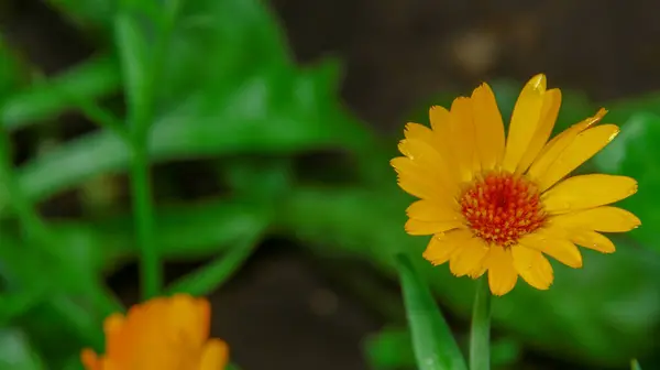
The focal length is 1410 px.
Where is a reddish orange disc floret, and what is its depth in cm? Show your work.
Location: (502, 208)
Edges: (459, 203), (545, 214)
Size in pixels = √((545 - 459)² + (214 - 203)²) = 87 px
True size ≈ 1.7 cm
Distance from the camera = focal length × true size / size in pixels = 1410 × 1.7 / 87 = 27.6 cm
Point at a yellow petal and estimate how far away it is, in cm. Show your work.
Location: (524, 121)
Edges: (508, 171), (539, 75)
Size in pixels = √((539 - 508)² + (171 - 75)²) = 101 px
True size ≈ 1.9 cm
Distance from the camera = focal length × true size / size in pixels = 1410 × 1.9 / 101 = 26.5 cm
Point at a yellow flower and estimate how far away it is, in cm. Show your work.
Location: (508, 187)
Edges: (392, 163), (638, 220)
Size in pixels = √((638 - 392)² + (220 - 163)²) = 253 px
True size ≈ 4.8 cm
Distance from the camera = focal length × true size / size in pixels = 1410 × 4.8 / 253 = 26.8 cm
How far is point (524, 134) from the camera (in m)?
0.274
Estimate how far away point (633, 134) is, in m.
0.347
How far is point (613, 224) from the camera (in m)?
0.260
